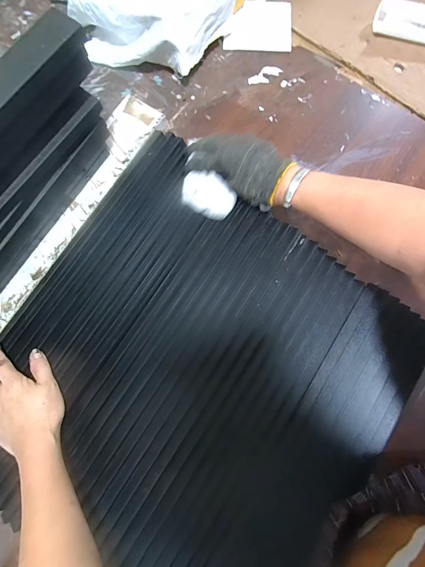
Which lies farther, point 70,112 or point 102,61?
point 102,61

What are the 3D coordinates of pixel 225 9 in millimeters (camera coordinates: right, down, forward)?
(23, -489, 470)

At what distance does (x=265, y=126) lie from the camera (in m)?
0.48

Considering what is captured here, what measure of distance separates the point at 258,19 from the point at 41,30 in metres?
0.45

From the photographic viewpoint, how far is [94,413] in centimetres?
37.2

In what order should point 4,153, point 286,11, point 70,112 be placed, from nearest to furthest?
point 4,153
point 70,112
point 286,11

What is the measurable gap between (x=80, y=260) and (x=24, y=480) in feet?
0.92

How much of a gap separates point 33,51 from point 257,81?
383 mm

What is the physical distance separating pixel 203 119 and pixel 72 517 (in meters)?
0.61

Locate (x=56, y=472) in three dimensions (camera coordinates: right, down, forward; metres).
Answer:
(-0.184, 0.223, 0.311)

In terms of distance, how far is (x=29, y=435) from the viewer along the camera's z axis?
321mm

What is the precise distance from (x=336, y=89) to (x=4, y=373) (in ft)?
2.35

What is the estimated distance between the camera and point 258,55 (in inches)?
20.03

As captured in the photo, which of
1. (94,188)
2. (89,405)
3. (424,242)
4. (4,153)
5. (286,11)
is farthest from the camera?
(286,11)

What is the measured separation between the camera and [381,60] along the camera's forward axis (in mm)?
518

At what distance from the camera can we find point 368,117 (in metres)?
0.49

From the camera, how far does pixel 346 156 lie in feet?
1.55

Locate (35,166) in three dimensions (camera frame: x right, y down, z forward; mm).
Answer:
(-226, -149, 337)

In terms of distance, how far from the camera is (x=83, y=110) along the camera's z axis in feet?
1.12

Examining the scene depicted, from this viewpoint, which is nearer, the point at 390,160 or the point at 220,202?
the point at 220,202

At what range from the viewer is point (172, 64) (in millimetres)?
469

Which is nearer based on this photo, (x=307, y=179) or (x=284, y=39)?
(x=307, y=179)

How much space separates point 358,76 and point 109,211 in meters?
0.54
